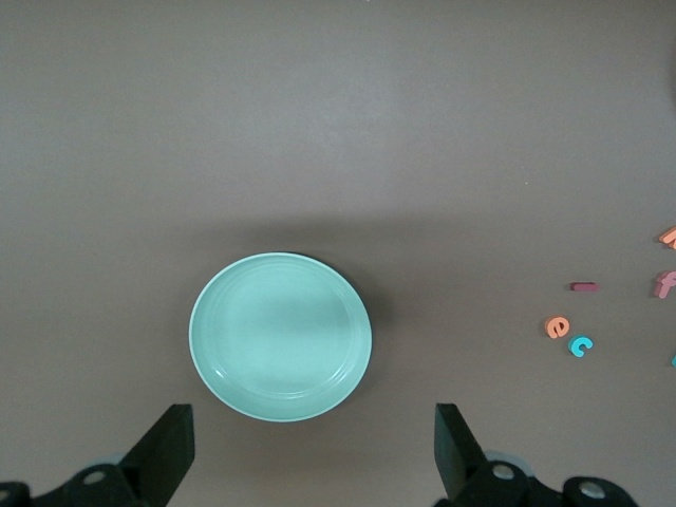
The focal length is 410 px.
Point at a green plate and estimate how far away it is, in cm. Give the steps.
Position in the image: (280, 327)
Edges: (189, 336), (371, 336)
Span in the image = 371 - 189 = 182 px
True span ≈ 19.6 cm
Distance = focal length * true span / span in the image = 410 * 19.6 / 182 = 44.2 cm
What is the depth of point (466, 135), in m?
0.425
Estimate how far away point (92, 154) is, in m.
0.420
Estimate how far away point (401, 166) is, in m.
0.430
